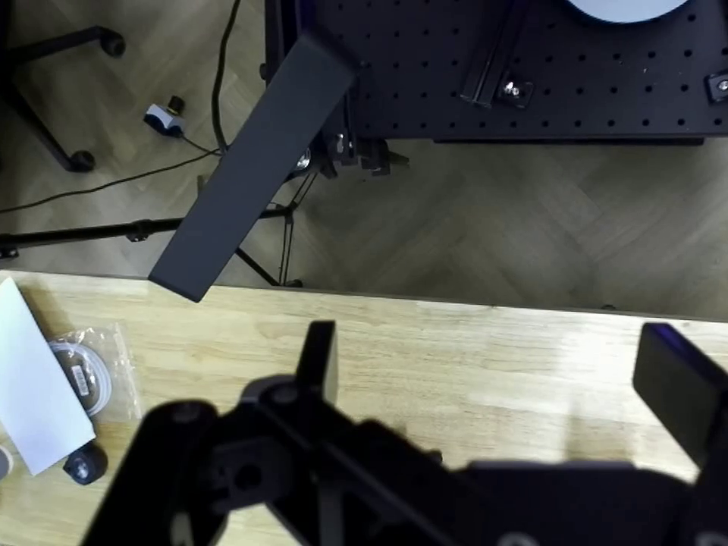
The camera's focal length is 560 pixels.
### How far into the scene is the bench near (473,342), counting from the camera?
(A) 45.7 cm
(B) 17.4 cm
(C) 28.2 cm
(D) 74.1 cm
D

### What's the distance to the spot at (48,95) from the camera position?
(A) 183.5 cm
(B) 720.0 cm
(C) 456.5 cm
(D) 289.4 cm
A

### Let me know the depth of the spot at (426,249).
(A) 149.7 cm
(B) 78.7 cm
A

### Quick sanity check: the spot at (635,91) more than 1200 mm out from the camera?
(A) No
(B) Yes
A

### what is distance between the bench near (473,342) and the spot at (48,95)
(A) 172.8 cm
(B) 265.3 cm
A

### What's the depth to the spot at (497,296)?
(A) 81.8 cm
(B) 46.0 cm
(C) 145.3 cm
C

